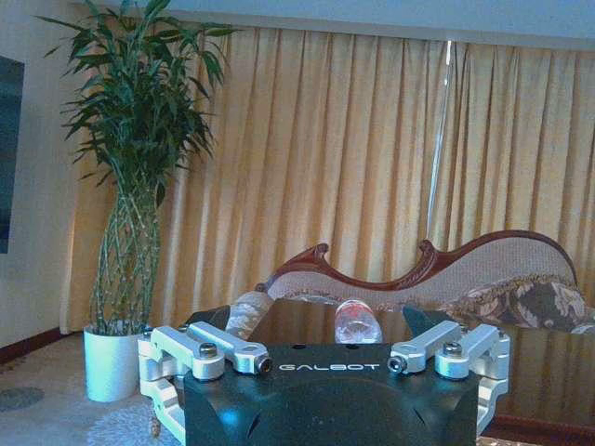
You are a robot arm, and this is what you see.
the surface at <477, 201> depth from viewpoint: 252 cm
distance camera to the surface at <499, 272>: 189 cm
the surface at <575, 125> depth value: 248 cm
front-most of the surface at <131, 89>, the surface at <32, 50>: the surface at <131, 89>
